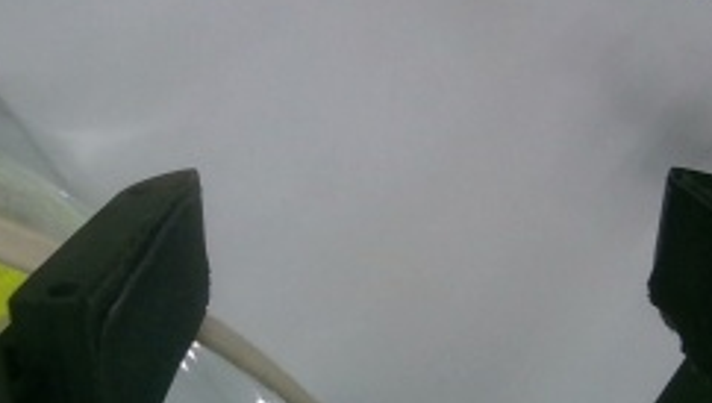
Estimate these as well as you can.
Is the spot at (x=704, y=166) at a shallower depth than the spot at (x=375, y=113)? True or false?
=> False.
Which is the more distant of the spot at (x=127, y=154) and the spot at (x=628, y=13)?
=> As for the spot at (x=127, y=154) and the spot at (x=628, y=13), the farther away is the spot at (x=628, y=13).
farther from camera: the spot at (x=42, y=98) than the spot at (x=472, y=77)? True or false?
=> False.
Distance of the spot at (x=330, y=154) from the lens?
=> The spot at (x=330, y=154) lies at roughly 37.6 cm from the camera.
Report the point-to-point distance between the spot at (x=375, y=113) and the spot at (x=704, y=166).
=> Measured point to point, the spot at (x=375, y=113) and the spot at (x=704, y=166) are 27.2 cm apart.
